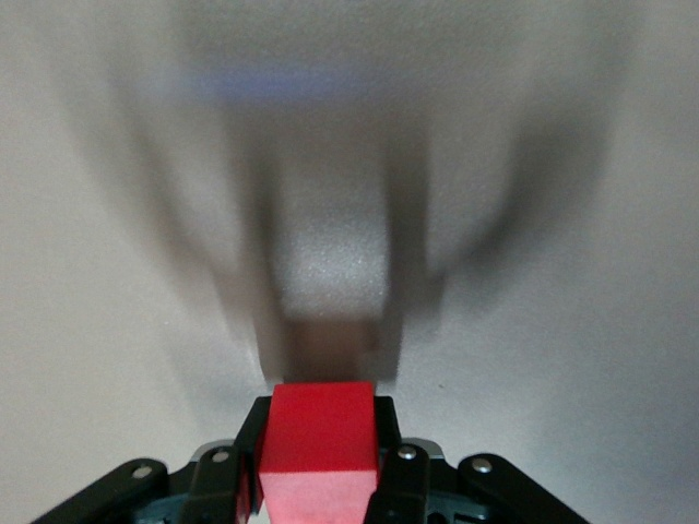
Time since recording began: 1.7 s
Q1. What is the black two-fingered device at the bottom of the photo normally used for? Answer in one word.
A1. Gripping

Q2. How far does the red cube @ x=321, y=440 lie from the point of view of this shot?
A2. Looks like 13.1 cm.

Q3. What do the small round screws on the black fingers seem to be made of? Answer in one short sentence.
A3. The screws seem to be made of metal.

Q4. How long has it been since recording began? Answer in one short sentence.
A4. It has been 1.7 seconds since recording began.

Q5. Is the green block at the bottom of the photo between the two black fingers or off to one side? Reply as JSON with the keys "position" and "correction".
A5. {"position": "between the two black fingers", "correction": "The block is red, not green."}

